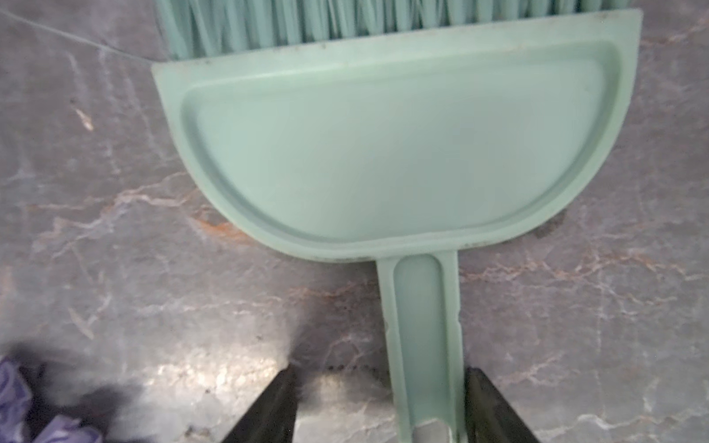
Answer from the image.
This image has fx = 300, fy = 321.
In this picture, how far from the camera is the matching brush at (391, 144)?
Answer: I'd estimate 0.079 m.
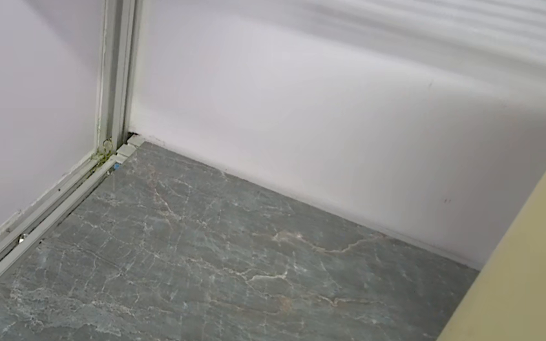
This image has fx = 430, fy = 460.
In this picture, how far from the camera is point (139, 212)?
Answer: I'd estimate 0.437 m.
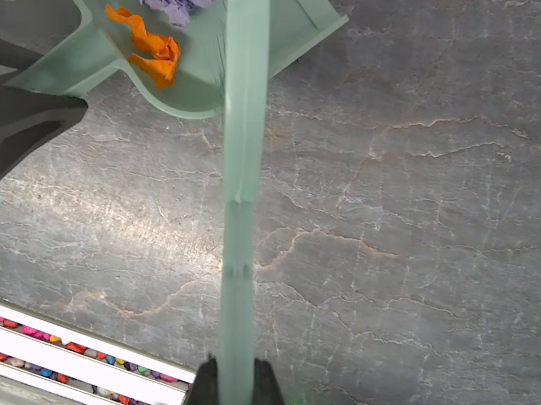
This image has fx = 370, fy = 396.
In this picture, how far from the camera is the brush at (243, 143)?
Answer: I'd estimate 0.089 m.
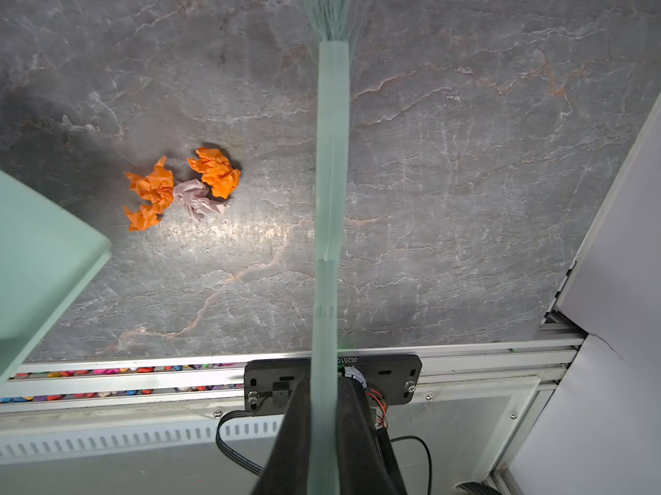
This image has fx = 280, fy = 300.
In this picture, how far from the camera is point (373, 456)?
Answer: I'd estimate 0.071 m.
